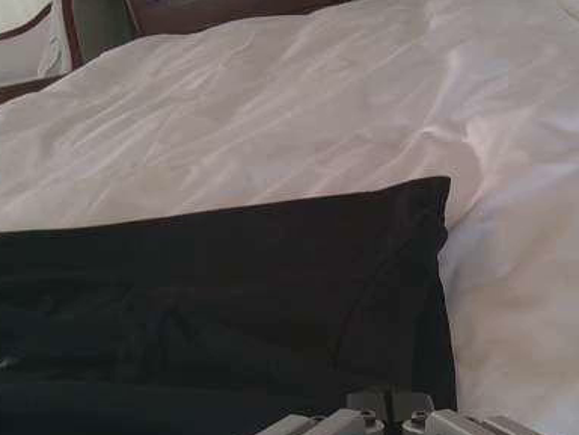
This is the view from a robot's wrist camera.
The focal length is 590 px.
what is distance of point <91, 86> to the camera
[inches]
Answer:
53.6 inches
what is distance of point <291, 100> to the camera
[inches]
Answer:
31.1 inches
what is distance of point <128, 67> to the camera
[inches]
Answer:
59.2 inches
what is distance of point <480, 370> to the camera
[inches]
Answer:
11.3 inches
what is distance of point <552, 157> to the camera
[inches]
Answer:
17.8 inches
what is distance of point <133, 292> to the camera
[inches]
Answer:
16.6 inches
